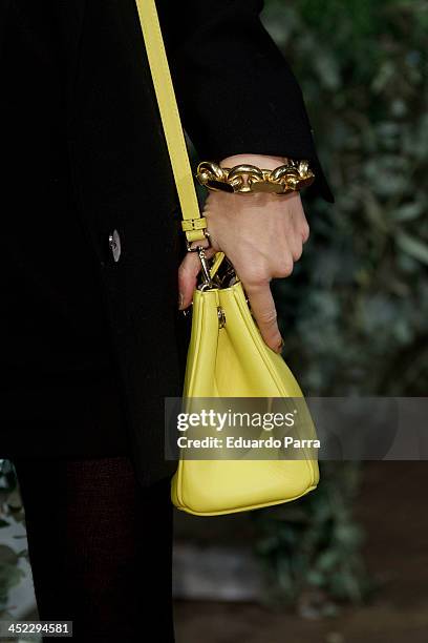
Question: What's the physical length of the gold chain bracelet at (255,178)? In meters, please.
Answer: 0.08 metres.

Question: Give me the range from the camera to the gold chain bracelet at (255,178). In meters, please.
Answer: 1.26 metres.

